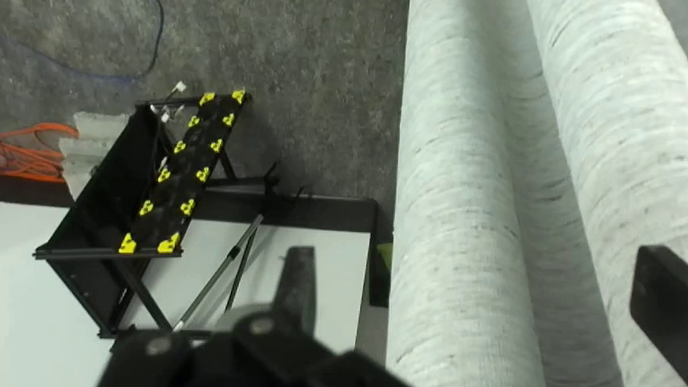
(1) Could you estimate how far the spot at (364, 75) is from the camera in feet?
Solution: The estimated depth of the spot at (364, 75) from the camera is 5.7 feet.
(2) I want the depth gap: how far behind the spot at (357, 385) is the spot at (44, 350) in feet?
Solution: Subtracting the depth of the spot at (357, 385) from that of the spot at (44, 350) gives 5.3 feet.
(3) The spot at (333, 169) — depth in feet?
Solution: The spot at (333, 169) lies at roughly 6.6 feet from the camera.
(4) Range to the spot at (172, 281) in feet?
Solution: The z-distance from the camera to the spot at (172, 281) is 6.1 feet.
